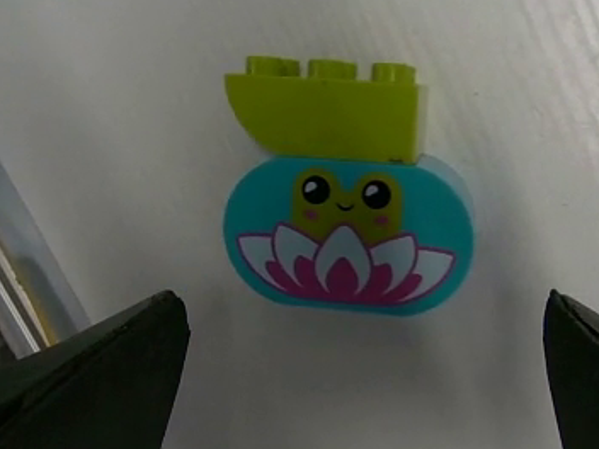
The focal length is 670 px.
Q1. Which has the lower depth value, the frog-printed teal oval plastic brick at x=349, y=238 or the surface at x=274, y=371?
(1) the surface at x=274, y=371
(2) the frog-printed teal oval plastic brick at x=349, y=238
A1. (2) the frog-printed teal oval plastic brick at x=349, y=238

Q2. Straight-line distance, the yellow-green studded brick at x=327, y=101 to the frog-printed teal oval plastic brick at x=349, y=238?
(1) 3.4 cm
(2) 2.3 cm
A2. (1) 3.4 cm

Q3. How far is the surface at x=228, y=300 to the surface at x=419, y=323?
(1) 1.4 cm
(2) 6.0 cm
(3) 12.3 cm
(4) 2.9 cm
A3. (2) 6.0 cm

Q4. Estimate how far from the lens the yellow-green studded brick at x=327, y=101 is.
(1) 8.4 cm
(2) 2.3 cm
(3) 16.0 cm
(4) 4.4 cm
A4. (3) 16.0 cm

